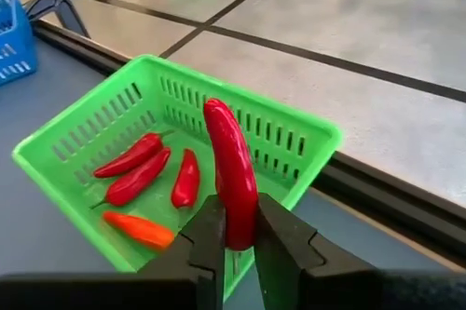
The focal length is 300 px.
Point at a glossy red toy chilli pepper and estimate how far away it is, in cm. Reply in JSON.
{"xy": [231, 174], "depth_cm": 9.2}
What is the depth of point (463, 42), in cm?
150.2
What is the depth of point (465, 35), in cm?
152.9
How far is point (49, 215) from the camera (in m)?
0.223
